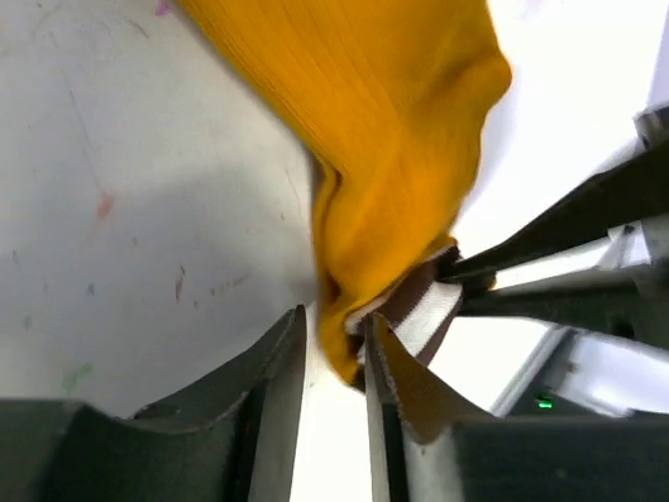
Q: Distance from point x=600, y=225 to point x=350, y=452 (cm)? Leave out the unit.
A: 14.0
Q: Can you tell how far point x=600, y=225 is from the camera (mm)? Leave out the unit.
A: 132
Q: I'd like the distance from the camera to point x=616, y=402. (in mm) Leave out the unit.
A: 674
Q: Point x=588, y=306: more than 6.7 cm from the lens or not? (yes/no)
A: Yes
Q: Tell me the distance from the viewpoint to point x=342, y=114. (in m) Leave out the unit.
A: 0.139
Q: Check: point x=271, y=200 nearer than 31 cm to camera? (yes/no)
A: Yes
